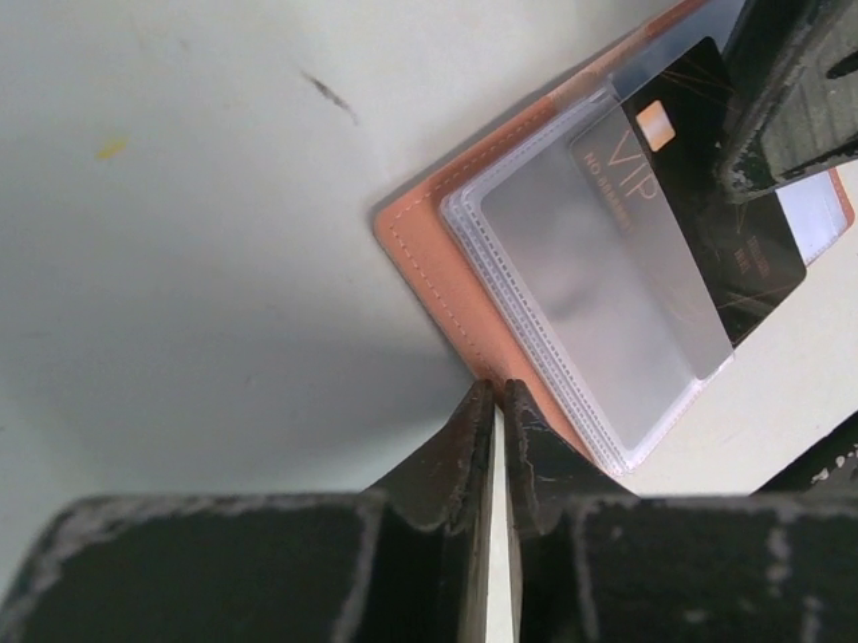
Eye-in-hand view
- If the gripper were lined up over the black VIP card at pixel (645, 154) but meant to reach the short dark scratch at pixel (329, 94), which way should it shift in the image, left or right?
- left
- Along the image's horizontal, which way should someone push the short dark scratch at pixel (329, 94) to move it toward the black VIP card at pixel (645, 154), right or left?
- right
